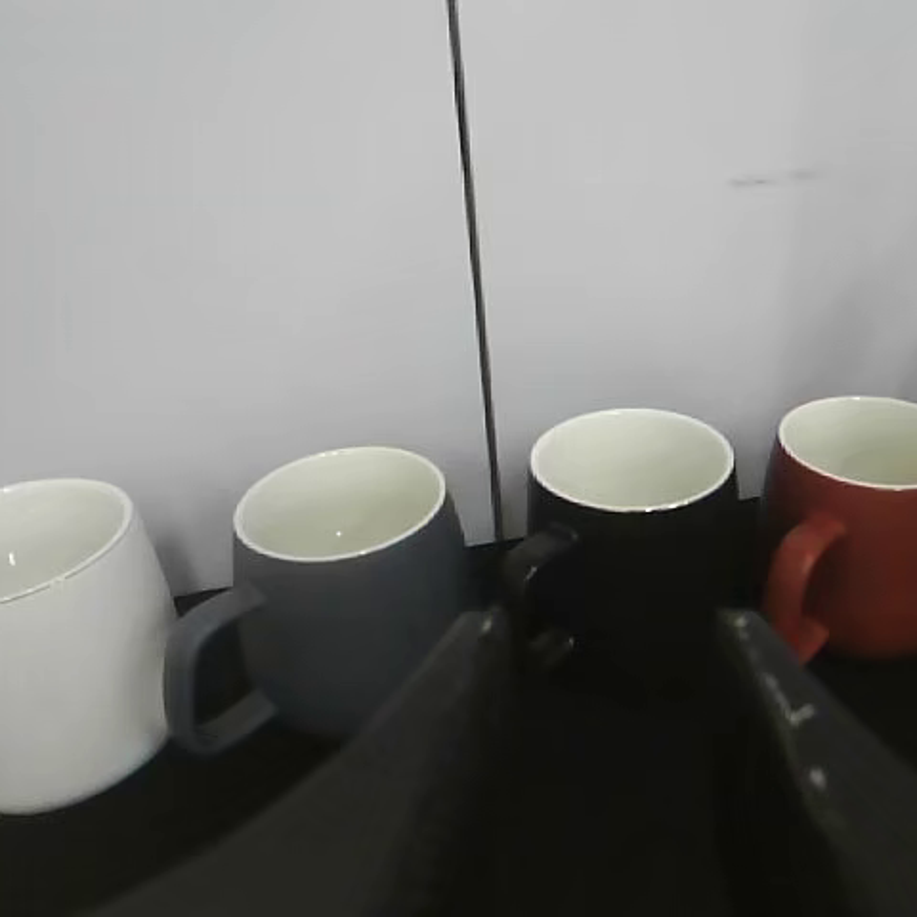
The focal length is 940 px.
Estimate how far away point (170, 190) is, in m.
0.355
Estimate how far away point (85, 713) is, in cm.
30.7
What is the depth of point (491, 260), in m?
0.400
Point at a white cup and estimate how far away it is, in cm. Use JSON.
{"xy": [73, 602], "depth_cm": 29.9}
